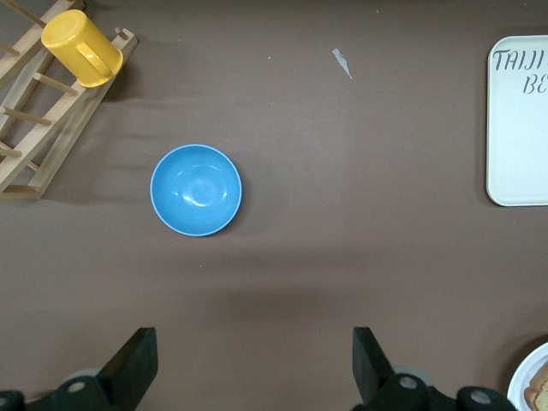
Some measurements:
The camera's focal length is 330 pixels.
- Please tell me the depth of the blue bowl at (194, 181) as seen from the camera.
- Approx. 52.5 centimeters
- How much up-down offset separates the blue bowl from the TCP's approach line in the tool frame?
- 7.4 centimeters up
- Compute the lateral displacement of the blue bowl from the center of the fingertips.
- 12.0 centimeters left
